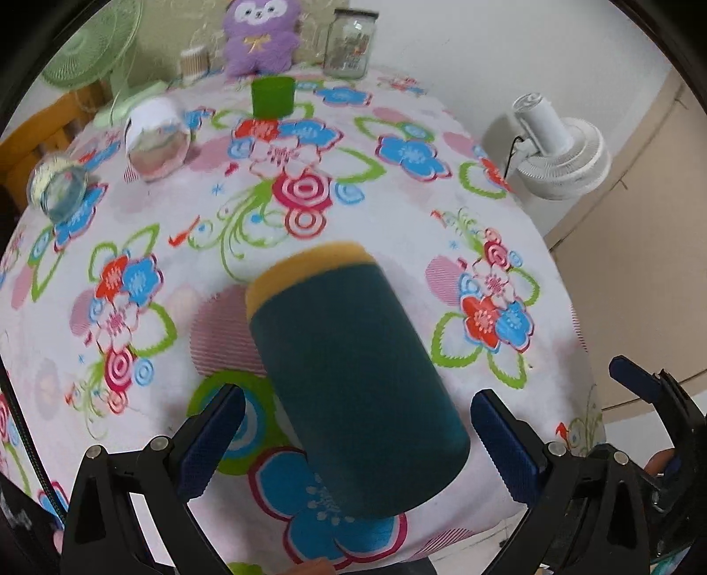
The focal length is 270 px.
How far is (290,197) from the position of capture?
192 mm

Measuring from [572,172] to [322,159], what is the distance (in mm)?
570

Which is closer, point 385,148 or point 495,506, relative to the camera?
point 495,506

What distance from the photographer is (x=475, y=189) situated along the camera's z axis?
0.788 ft

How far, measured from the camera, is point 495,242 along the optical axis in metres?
0.210

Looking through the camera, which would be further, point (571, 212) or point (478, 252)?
point (571, 212)

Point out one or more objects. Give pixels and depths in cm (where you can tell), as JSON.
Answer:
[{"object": "clear glass", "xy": [60, 188]}, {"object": "dark teal cup", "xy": [353, 380], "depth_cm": 9.0}, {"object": "white cup", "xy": [156, 134], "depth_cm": 14.0}, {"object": "green cup", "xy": [273, 96], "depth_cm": 22.0}, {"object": "purple plush toy", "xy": [259, 35]}, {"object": "glass jar", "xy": [348, 44]}]

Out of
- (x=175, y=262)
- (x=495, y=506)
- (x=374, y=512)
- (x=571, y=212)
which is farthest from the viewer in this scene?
(x=571, y=212)

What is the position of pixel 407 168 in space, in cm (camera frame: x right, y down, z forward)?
(4.9, -13.5, 23.3)

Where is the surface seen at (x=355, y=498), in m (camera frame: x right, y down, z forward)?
(0.000, 0.072, 0.084)

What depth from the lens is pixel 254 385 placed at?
133 mm

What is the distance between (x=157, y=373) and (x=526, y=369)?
0.239 metres

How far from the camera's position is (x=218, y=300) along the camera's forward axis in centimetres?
14.9

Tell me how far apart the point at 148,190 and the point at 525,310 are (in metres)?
0.342

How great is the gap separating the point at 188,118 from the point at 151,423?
356 millimetres

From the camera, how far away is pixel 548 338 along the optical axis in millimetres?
177

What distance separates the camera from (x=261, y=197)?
189 mm

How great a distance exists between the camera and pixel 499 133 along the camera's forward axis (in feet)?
1.972
